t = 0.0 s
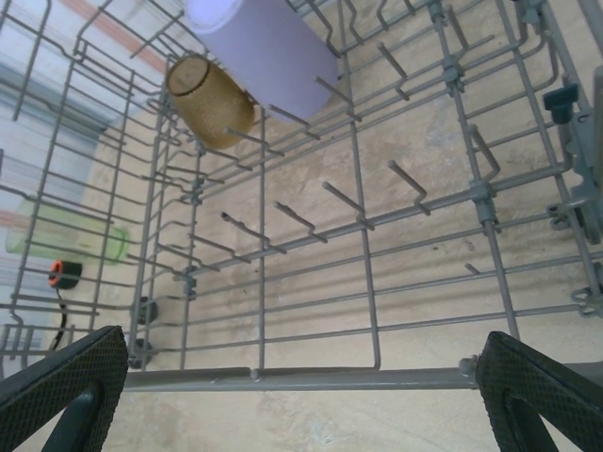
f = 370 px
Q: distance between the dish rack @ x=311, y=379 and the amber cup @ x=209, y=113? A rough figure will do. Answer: 293 millimeters
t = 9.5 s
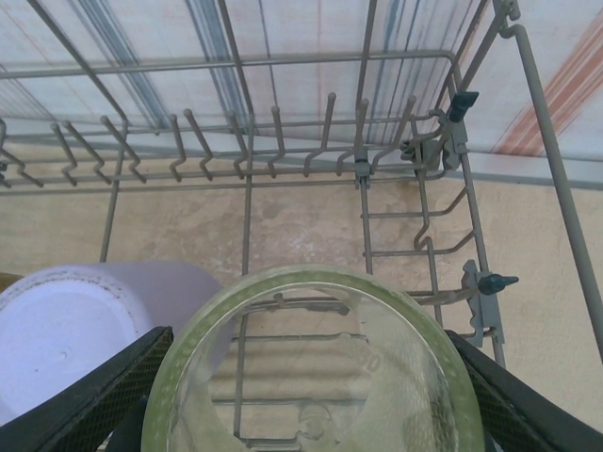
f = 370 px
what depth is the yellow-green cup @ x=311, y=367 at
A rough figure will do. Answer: 273 millimeters or so.
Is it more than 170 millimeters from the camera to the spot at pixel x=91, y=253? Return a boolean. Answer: True
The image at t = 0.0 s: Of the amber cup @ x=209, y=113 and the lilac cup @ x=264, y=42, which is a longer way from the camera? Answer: It would be the amber cup.
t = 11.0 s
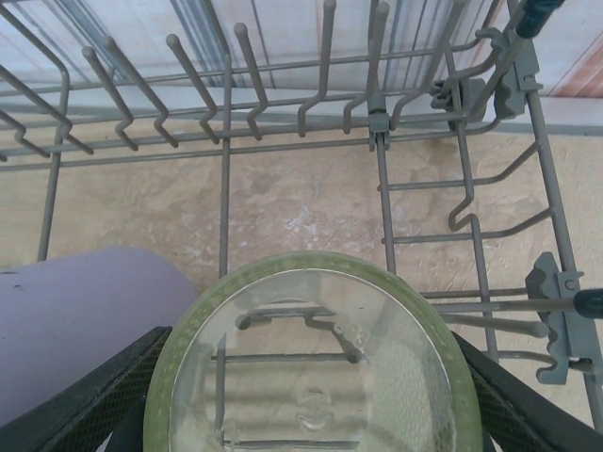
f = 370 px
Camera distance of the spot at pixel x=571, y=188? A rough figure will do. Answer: Roughly 229 millimeters from the viewpoint.
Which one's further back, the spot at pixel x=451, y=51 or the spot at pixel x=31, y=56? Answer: Looks like the spot at pixel x=31, y=56.
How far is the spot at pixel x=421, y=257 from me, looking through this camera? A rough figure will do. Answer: The depth is 227 millimeters.
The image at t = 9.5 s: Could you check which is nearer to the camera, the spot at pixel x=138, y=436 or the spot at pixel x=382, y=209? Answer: The closer one is the spot at pixel x=138, y=436.
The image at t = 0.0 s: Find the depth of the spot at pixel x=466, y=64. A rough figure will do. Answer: I'd estimate 289 millimeters.
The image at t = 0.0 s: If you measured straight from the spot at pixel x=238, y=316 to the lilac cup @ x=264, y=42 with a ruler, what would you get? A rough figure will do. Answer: About 255 millimeters apart.
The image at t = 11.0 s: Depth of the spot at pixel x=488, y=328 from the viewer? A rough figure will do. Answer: 178 millimeters, roughly.
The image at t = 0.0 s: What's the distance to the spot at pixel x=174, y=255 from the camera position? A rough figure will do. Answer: 495 millimeters, roughly.
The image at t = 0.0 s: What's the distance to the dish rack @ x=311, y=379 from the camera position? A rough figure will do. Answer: 147 millimeters.
